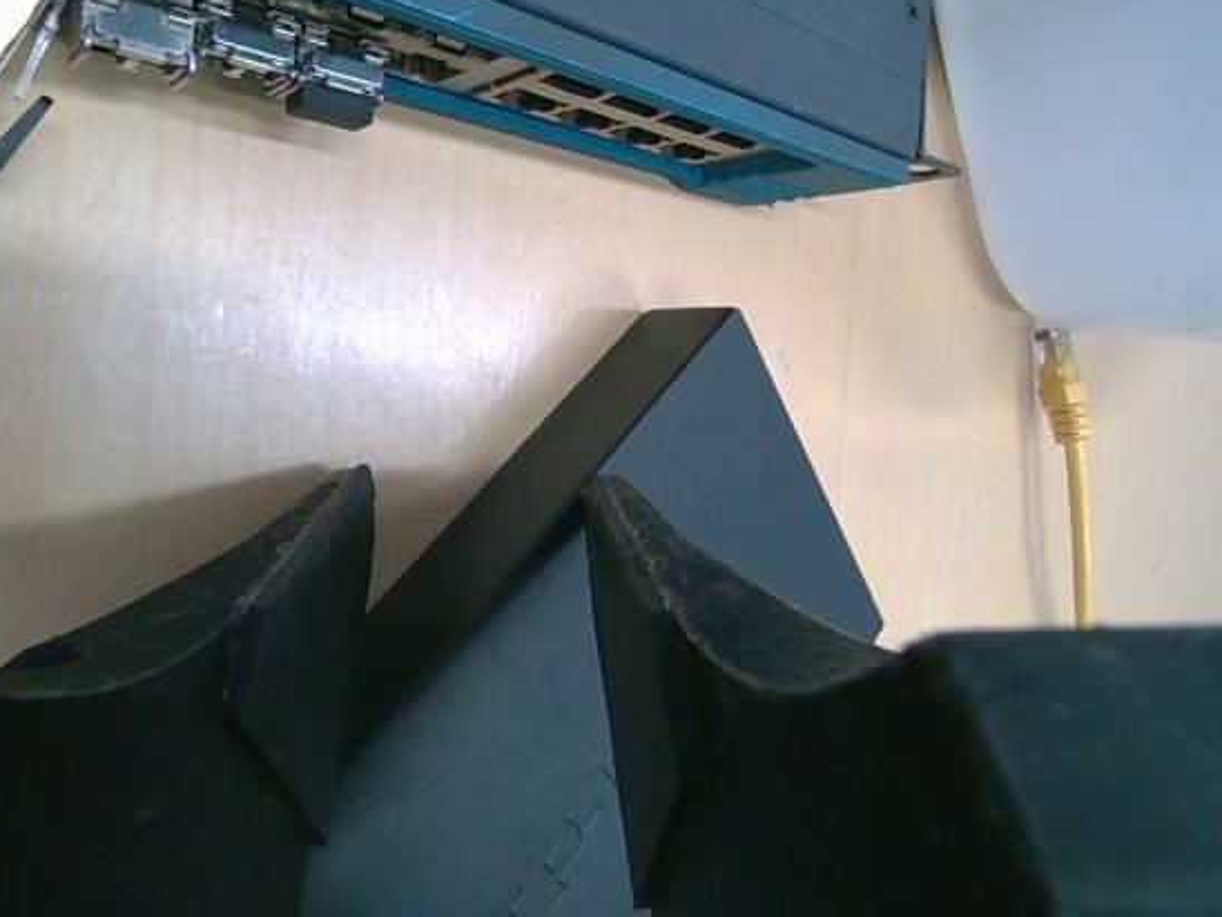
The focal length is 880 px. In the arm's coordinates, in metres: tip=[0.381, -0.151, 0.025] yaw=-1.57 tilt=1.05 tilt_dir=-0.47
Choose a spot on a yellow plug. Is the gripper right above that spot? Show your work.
Yellow plug: pixel (1060, 382)
Going straight down, the gripper lands at: (431, 481)
Error right in the picture ≈ 0.254 m
Error up in the picture ≈ 0.017 m
Picture right, in the arm's axes = (cos(yaw), sin(yaw)) = (cos(-1.57), sin(-1.57)) = (0.001, -1.000)
Picture up, in the arm's axes = (-sin(yaw), cos(yaw)) = (1.000, 0.001)
Move = error right * picture right + error up * picture up = 0.254 * (0.001, -1.000) + 0.017 * (1.000, 0.001) = (0.017, -0.254) m
Goal = tip + move = (0.381, -0.151) + (0.017, -0.254) = (0.398, -0.405) m
Length of the move = sqrt(0.017^2 + (-0.254)^2) = 0.255 m
Lined up (within 0.02 m)? 0.255 >= 0.02, so no
